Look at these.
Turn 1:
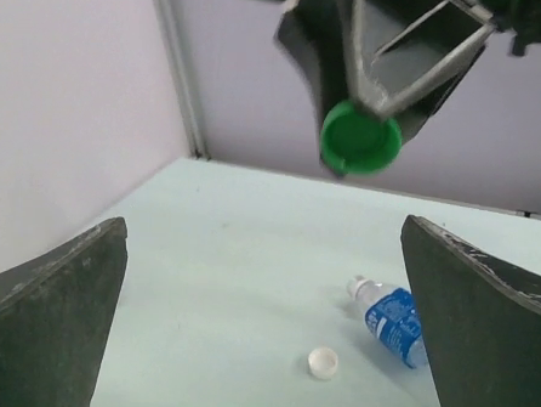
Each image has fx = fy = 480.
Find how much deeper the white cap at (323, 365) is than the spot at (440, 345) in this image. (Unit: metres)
0.397 m
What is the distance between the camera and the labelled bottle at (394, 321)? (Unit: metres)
0.493 m
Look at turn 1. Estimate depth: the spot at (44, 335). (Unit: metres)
0.097 m
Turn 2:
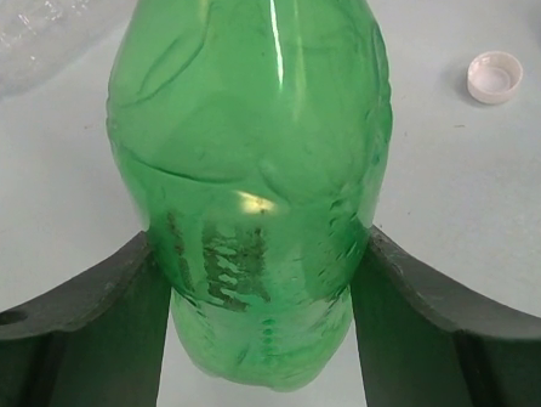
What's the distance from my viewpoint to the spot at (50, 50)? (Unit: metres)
0.408 m
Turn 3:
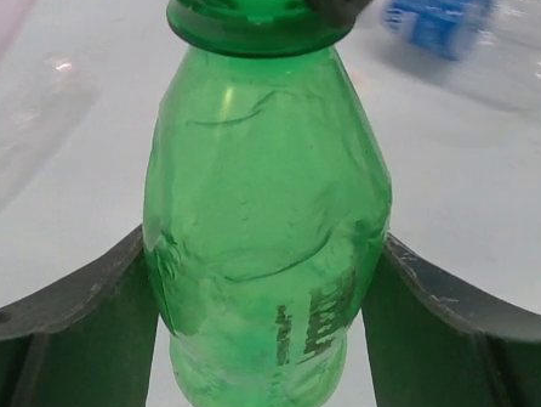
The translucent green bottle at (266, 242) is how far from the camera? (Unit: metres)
0.092 m
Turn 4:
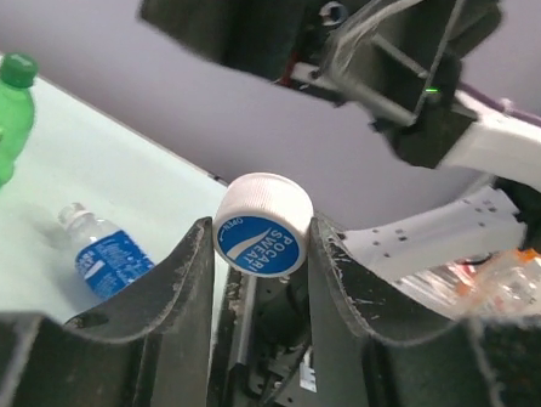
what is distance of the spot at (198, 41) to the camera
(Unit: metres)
0.244 m
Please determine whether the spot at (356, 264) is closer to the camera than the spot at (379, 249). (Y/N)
Y
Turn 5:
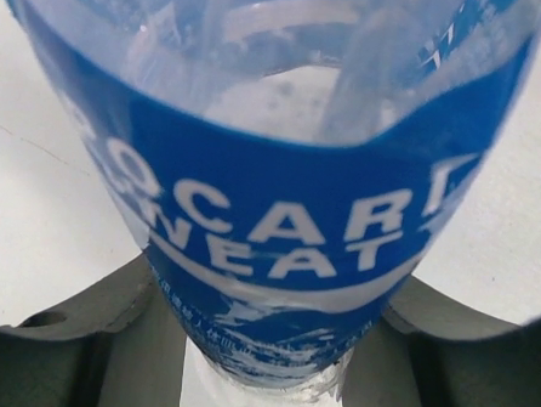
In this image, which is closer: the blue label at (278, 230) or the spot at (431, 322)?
The blue label at (278, 230)
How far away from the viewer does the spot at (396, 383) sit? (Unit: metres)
0.077 m
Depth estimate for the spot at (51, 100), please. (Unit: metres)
0.329 m
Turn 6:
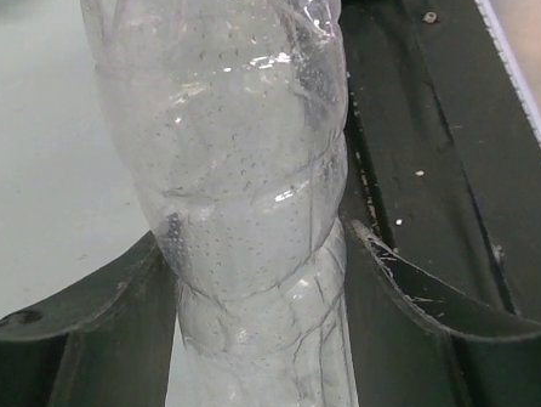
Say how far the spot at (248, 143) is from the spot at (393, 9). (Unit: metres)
0.316 m
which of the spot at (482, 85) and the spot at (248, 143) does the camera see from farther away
The spot at (482, 85)
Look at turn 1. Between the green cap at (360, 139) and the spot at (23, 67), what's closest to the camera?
The green cap at (360, 139)
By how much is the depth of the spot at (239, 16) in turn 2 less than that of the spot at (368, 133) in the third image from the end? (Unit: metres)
0.713 m
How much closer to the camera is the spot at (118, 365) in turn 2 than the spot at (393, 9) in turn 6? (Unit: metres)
0.270 m
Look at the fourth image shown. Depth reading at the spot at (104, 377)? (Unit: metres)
0.032 m
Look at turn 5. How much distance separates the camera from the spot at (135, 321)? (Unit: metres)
0.080 m
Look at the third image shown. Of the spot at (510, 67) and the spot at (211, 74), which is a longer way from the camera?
The spot at (510, 67)
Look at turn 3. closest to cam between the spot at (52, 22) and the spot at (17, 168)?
The spot at (17, 168)
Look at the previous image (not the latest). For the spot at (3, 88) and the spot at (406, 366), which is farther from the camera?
The spot at (3, 88)
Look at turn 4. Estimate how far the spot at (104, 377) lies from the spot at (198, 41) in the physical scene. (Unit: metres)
0.234 m
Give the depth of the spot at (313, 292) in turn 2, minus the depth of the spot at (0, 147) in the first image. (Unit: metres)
-0.566 m
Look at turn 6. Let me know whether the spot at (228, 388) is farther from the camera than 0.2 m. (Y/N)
N
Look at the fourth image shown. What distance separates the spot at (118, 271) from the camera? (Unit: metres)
0.463 m
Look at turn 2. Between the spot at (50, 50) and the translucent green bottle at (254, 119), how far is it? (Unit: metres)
0.399 m
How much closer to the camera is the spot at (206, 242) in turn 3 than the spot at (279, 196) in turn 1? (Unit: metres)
0.728 m
